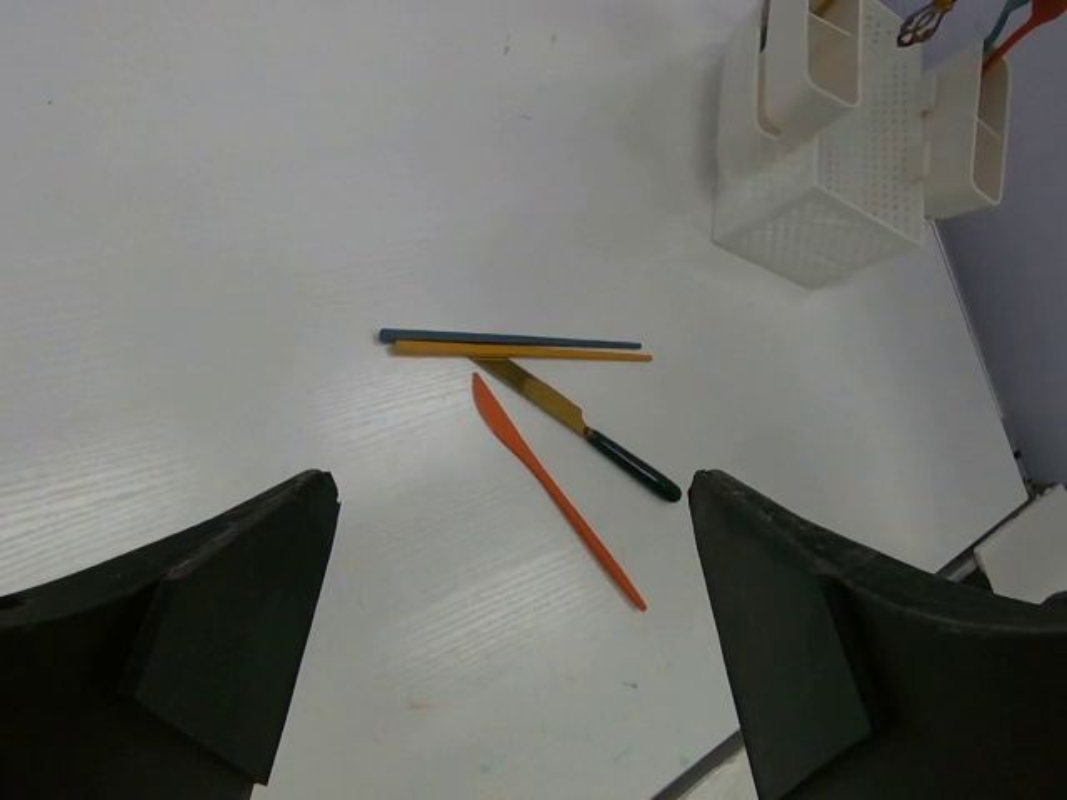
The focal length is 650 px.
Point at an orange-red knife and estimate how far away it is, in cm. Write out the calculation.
Pixel: (554, 490)
Edges: (472, 384), (634, 606)
Apparent size = sqrt((634 - 472)^2 + (606 - 384)^2) = 275 px
True size: about 18.0 cm
Depth = focal length * true size / apparent size = 650 * 18.0 / 275 = 42.5 cm
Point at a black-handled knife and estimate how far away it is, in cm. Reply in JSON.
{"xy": [576, 425], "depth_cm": 42.9}
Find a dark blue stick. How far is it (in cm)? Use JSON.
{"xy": [509, 337], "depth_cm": 41.6}
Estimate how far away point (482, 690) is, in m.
0.371
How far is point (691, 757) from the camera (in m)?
0.429
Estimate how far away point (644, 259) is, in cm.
48.5
